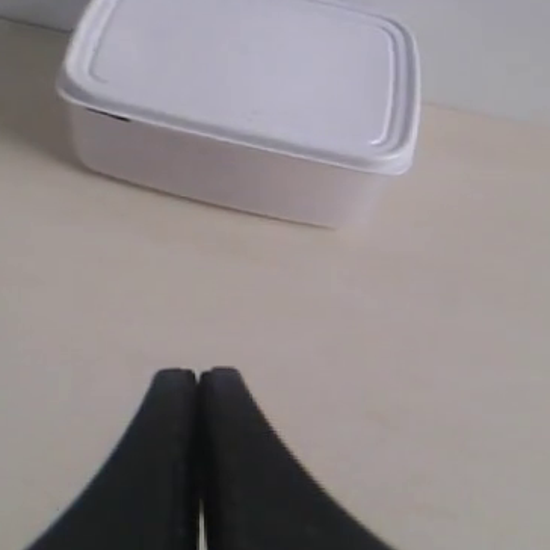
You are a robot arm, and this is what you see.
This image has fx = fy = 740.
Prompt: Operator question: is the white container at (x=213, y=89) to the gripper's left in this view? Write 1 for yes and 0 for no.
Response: 0

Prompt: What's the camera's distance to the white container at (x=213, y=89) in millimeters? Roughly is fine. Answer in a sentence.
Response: Along the camera's viewing axis, the white container at (x=213, y=89) is 402 millimetres out.

